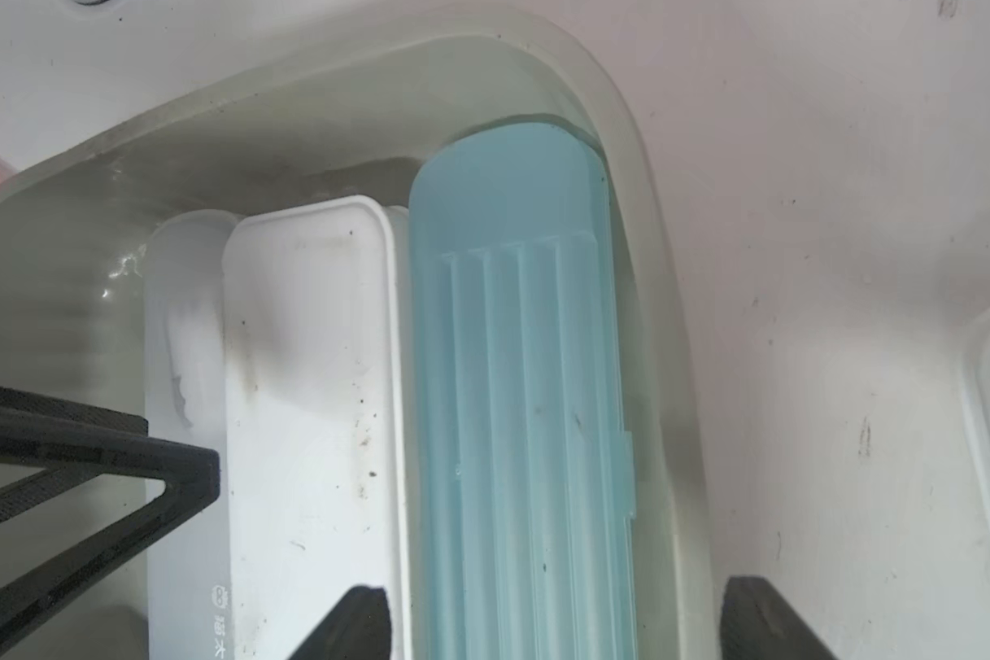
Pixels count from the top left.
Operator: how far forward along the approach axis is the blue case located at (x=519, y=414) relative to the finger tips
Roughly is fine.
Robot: 74 millimetres.
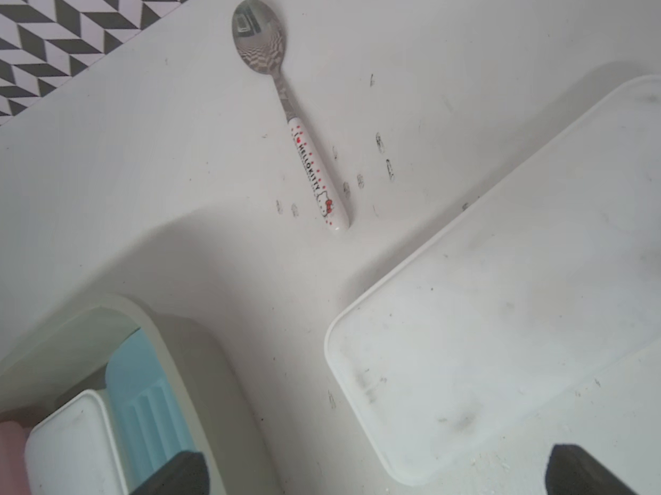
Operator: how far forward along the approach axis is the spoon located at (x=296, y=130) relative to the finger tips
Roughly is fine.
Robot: 189 millimetres.
